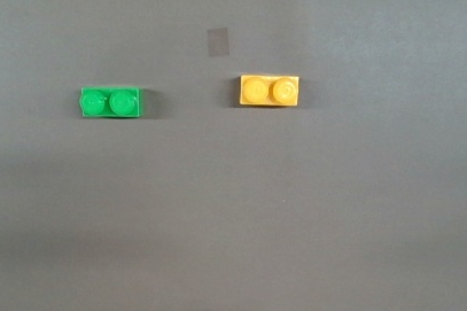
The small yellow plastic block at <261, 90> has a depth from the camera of 0.479 metres.
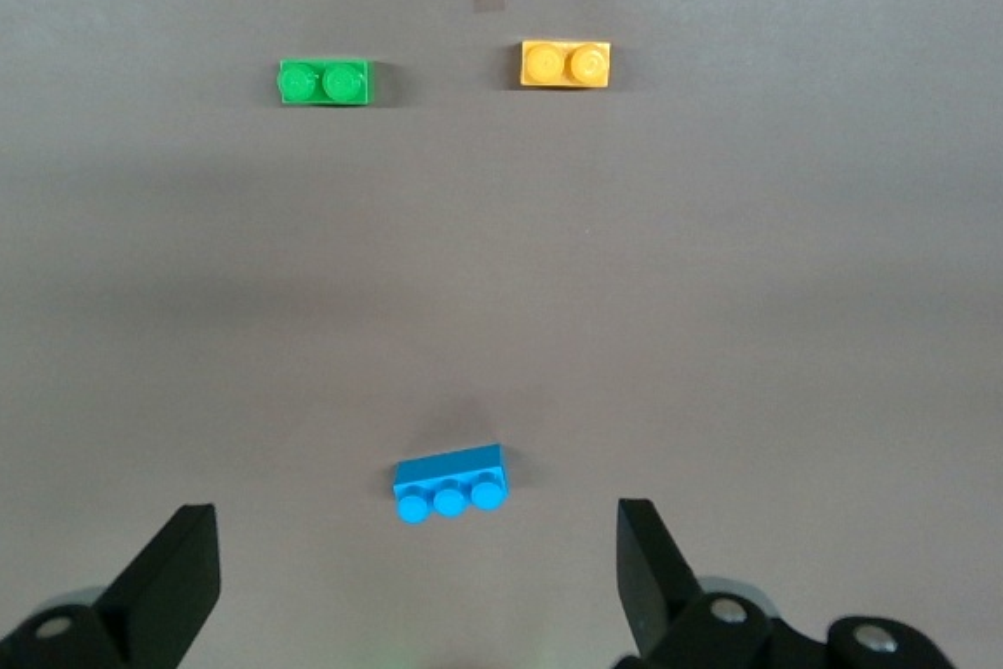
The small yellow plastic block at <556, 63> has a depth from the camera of 0.480 metres.
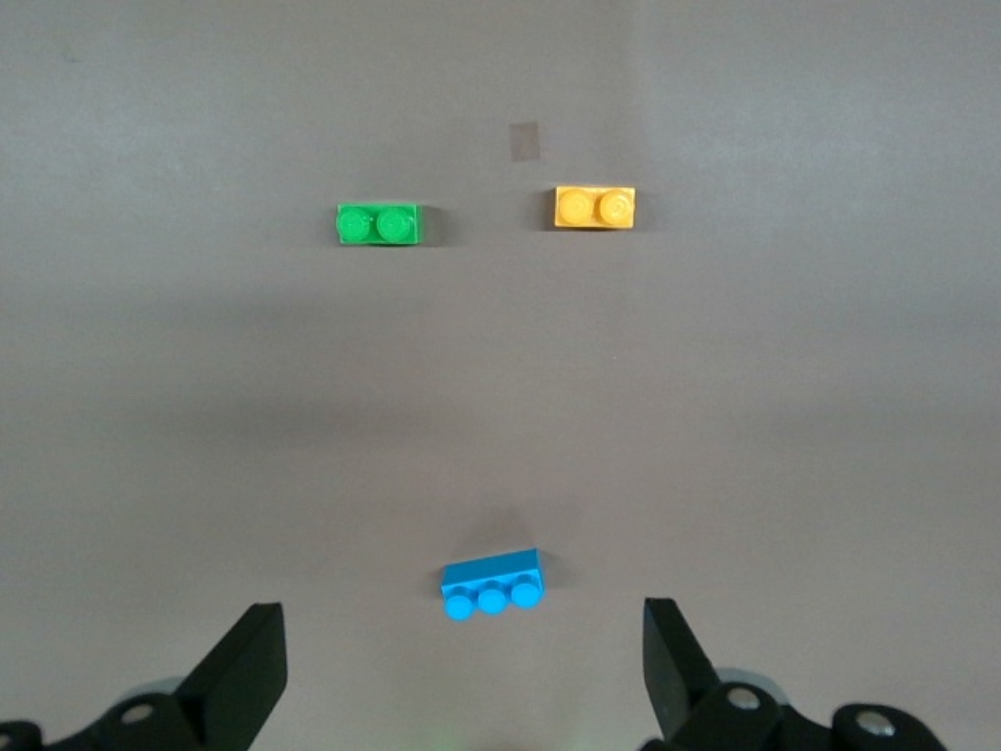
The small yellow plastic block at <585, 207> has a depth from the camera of 0.481 metres.
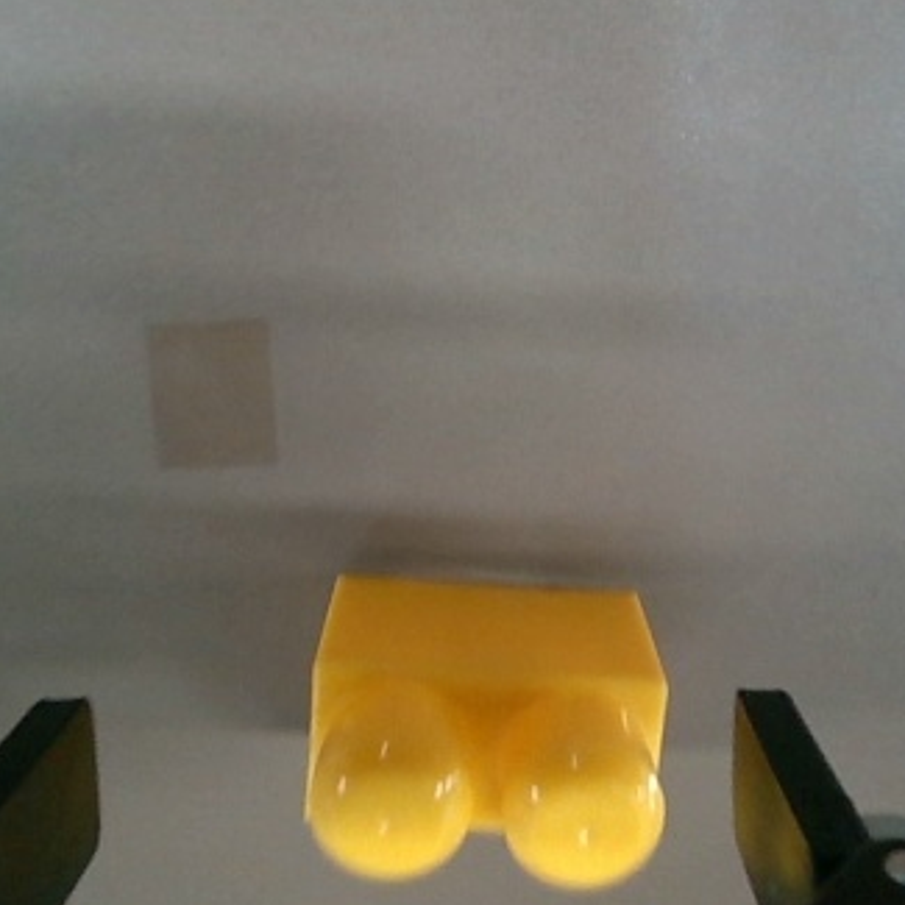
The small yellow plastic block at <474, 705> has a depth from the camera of 0.191 metres.
